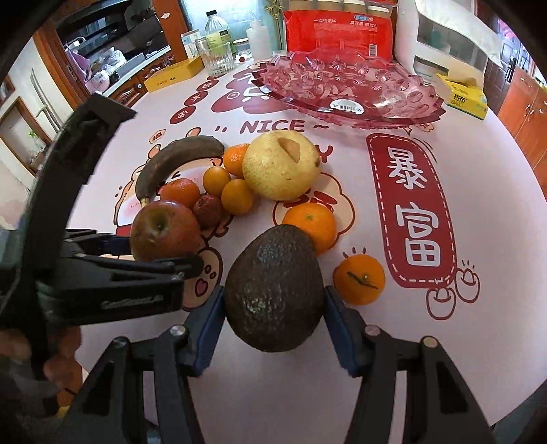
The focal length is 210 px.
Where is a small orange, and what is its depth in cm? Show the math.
Pixel: (314, 219)
Edge pixels: (294, 206), (335, 242)
Apparent size = √((335 − 294)² + (242 − 206)²) = 55 px
Real size ≈ 4.4 cm
Distance from the camera = focal length × real size ÷ apparent size = 210 × 4.4 ÷ 55 = 16.8 cm
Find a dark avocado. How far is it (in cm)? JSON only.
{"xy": [274, 302], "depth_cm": 9.3}
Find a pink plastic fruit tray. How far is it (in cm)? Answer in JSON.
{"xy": [341, 87], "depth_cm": 29.7}
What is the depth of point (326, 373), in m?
0.14
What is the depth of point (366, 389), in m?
0.05
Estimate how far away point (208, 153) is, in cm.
24.7
